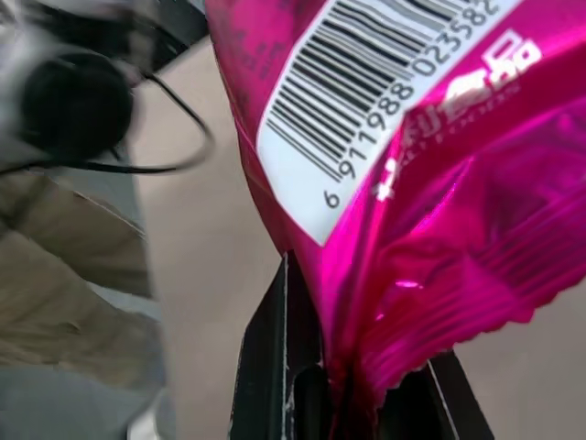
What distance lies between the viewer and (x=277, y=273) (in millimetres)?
71

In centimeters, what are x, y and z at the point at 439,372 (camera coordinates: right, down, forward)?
(2.5, 2.6, 6.0)

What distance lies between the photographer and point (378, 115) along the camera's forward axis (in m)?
0.060

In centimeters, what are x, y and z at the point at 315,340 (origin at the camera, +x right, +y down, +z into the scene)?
(0.5, 2.1, 6.2)

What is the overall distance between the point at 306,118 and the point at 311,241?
0.022 meters

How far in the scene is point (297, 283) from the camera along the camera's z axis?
0.223 ft

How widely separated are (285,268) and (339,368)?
0.020 metres

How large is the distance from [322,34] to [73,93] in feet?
0.590

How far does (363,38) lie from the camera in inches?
2.46

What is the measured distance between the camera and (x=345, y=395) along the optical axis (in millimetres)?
60

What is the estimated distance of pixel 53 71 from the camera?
188 millimetres

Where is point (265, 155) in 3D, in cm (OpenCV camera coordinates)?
(-0.4, -1.3, 7.0)

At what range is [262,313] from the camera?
6.7 centimetres

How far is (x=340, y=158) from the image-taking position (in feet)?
0.204

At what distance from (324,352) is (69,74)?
8.02 inches

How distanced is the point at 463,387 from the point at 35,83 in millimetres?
228

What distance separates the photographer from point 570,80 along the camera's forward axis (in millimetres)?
56
